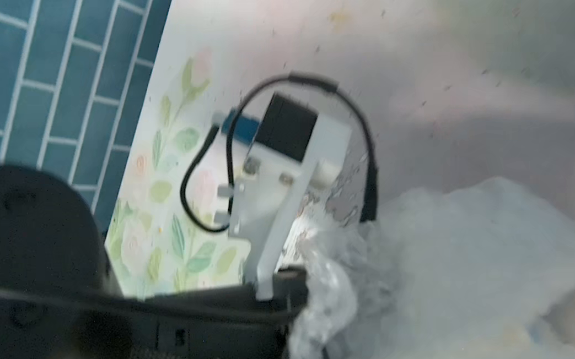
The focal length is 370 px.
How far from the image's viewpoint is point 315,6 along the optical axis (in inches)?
11.96

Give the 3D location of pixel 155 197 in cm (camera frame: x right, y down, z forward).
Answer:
(-16.1, 1.9, 46.1)

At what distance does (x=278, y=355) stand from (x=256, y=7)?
30.9cm

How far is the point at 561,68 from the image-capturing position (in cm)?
18.9

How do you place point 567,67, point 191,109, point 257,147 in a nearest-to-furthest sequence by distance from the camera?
point 257,147, point 567,67, point 191,109

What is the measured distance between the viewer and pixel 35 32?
43.1 centimetres

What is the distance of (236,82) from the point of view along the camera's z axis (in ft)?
1.21

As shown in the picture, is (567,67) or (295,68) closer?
(567,67)

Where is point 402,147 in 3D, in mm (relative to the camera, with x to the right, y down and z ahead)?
(77, -21, 247)

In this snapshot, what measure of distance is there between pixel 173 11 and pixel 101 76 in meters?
0.14

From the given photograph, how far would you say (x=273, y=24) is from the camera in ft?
1.10

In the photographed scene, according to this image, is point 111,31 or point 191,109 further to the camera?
point 111,31

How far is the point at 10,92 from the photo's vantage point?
44.3 centimetres

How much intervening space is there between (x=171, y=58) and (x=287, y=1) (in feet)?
0.66

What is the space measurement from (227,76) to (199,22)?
92mm

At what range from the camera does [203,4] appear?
0.42 meters

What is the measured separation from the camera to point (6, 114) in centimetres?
45.0

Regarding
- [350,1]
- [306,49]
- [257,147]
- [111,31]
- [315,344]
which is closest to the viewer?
[315,344]

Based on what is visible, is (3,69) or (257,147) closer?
(257,147)

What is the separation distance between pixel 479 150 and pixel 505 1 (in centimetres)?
8.3

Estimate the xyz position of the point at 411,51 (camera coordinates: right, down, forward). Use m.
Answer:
(0.085, -0.082, 0.245)

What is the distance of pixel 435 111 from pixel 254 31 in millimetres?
200

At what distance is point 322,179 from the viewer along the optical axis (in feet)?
0.57
